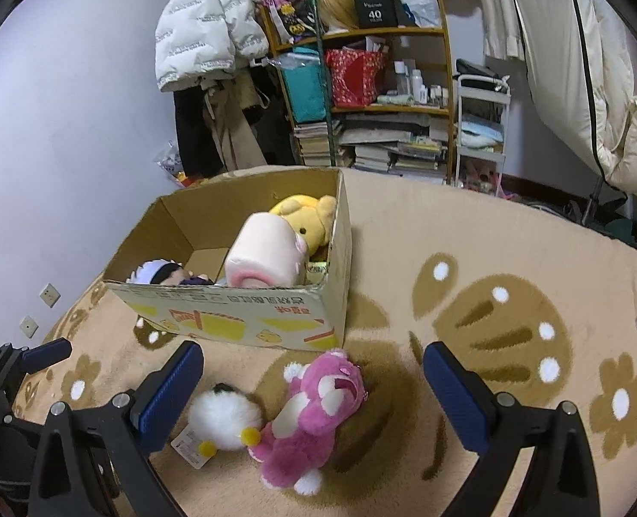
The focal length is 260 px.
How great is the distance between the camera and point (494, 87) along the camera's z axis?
1.942ft

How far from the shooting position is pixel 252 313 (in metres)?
0.198

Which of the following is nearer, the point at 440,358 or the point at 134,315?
the point at 440,358

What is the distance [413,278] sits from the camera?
28.3 centimetres

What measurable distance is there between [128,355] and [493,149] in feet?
3.759

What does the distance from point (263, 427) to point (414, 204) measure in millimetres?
353

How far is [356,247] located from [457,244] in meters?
0.133

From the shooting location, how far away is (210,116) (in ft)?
3.155

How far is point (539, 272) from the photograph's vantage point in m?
0.244

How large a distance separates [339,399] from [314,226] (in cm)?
16.6

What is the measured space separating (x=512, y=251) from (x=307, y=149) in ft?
3.278

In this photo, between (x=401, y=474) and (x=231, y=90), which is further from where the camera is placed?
(x=231, y=90)

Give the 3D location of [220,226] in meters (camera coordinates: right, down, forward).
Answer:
(-0.128, -0.043, 0.332)

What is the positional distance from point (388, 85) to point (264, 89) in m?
0.572

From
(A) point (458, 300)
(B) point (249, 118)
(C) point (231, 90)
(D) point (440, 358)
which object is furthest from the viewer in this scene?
(B) point (249, 118)

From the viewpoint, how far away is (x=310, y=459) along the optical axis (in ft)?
0.476

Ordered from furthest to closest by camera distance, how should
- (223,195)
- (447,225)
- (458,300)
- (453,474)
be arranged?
(447,225), (223,195), (458,300), (453,474)

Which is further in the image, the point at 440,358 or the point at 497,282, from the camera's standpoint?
the point at 497,282

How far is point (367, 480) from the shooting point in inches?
5.87

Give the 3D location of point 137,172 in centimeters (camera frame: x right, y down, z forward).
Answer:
(-88.3, -43.0, 102.6)

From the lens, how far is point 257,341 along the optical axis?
0.246m

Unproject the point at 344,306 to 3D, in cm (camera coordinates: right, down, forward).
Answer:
(2.5, 4.6, 24.9)

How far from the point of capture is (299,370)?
9.17 inches
